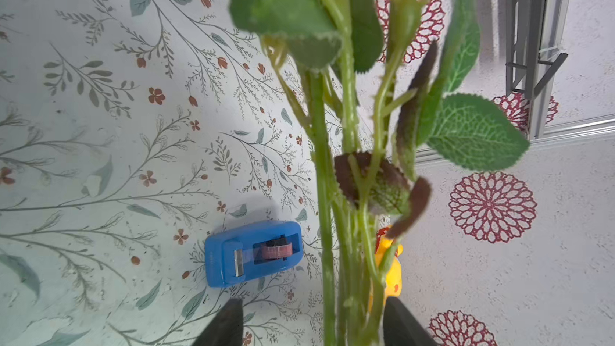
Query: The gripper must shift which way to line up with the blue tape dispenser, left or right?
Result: Left!
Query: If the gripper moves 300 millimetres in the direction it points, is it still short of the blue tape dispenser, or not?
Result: Nope.
